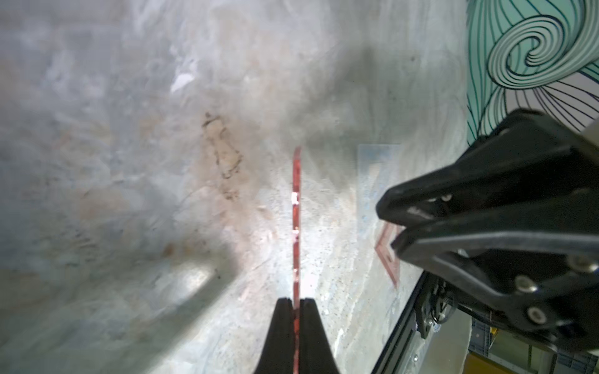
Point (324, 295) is 0.0 centimeters above the work surface.
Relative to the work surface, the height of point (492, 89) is 3.0 centimeters.
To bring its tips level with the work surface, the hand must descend 3.3 centimeters.
